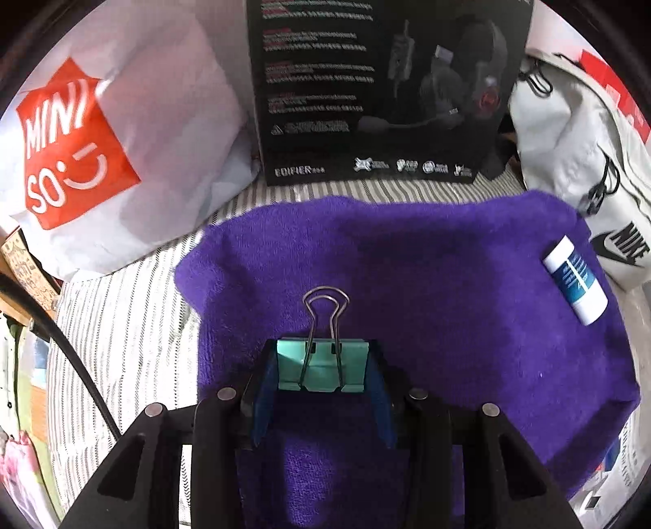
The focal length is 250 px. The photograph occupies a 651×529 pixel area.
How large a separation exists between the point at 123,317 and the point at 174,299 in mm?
48

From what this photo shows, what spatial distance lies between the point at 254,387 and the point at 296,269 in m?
0.07

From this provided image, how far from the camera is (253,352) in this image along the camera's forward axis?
0.369 ft

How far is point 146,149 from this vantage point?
8.6 cm

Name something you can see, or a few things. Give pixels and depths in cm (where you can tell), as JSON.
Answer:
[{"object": "black headset box", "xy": [387, 90], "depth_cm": 13.0}, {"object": "white Miniso bag", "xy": [102, 143]}, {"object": "purple towel", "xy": [427, 265], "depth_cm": 15.1}, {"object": "teal binder clip", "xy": [322, 364], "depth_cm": 11.1}]

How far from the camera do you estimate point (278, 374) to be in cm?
11.0

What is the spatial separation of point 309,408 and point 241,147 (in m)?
0.18

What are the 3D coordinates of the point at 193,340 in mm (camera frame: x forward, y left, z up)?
(134, 77, -35)

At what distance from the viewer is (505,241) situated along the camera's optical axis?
0.510ft

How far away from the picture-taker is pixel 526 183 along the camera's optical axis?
211mm

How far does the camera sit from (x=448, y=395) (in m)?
0.11

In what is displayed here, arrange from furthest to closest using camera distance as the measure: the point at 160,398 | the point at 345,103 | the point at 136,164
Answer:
the point at 345,103
the point at 160,398
the point at 136,164

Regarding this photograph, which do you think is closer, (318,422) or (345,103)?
(318,422)

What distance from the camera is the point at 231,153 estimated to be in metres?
0.16

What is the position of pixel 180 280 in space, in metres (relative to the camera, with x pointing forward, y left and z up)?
(0.127, 0.080, 0.001)

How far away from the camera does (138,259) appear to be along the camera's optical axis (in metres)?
0.16

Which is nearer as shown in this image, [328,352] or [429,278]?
[328,352]

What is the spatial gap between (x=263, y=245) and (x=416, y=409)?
0.347 ft
